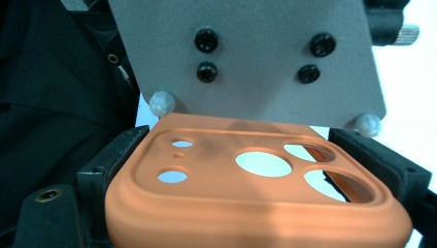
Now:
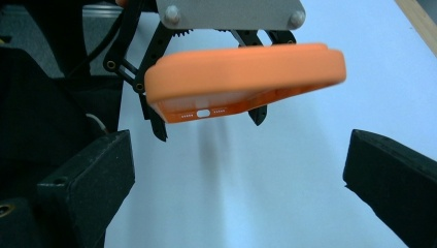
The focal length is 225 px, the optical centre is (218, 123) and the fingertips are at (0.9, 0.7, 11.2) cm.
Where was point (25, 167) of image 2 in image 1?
[48, 116]
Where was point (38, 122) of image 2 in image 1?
[60, 69]
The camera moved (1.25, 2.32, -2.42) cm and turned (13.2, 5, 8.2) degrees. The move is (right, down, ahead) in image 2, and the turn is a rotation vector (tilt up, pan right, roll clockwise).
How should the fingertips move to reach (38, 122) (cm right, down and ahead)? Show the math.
Same point in image 1: (60, 69)
Lens distortion: small
Without the rotation = (60, 69) rotated by (-13.2, -5, -8.2) degrees = (29, 145)
Parallax in y = 145 - 122 = 23 px
Pixels from centre = 145 - 123 = 22 px
Depth = (focal length * move down - pixels from centre * move ahead) / parallax = (225 * 2.32 - 22 * (-2.42)) / 23 = (522 - (-53.24)) / 23 = 575.24 / 23 = 25.0 cm
Right of the camera: about -20.2 cm
Down from the camera: about -0.1 cm
Offset = (right, down, depth) - fingertips = (-20.2, -0.1, 25.0) - (0.9, 0.7, 11.2) = (-21.1, -0.8, 13.8) cm
If I closed now, would that point be between the fingertips? no
